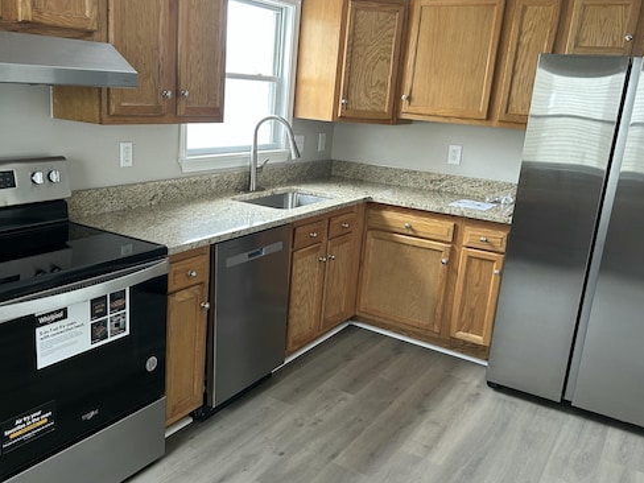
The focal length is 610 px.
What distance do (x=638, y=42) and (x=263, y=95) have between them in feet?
6.65

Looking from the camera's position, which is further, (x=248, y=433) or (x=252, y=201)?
(x=252, y=201)

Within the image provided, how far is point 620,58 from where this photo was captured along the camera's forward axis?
269cm

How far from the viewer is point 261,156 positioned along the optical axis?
143 inches

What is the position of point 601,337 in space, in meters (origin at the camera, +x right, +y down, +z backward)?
(1.31, 0.45, -2.92)

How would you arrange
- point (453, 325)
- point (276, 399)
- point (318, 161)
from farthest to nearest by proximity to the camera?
point (318, 161) > point (453, 325) > point (276, 399)

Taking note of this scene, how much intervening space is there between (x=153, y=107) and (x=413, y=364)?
2.00 metres

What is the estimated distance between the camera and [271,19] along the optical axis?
3623mm

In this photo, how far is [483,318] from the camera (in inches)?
135

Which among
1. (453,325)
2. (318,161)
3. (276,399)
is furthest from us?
(318,161)

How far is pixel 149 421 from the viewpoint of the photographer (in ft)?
7.39

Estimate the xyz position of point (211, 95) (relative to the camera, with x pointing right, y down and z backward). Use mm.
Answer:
(-500, -661, -2724)

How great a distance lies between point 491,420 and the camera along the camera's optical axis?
9.63 ft

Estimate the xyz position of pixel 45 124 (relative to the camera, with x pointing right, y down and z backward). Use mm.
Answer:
(-1094, -462, -2349)

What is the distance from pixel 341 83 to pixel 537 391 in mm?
2052

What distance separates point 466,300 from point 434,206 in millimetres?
561

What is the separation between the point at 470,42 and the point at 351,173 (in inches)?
48.6

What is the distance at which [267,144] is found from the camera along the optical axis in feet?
12.3

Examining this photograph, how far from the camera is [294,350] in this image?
10.8ft

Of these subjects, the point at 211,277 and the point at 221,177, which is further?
the point at 221,177

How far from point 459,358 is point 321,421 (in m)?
1.16

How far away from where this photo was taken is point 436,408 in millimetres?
2992
